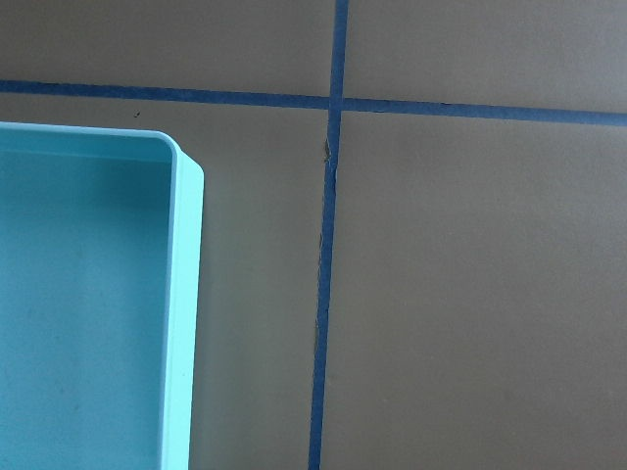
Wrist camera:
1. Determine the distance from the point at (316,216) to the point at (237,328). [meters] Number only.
0.115
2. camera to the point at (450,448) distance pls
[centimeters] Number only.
38.6
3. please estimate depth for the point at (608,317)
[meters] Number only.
0.379
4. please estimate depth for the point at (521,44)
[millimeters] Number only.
366
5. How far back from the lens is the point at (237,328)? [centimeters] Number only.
38.0
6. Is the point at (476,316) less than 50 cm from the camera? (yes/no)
yes
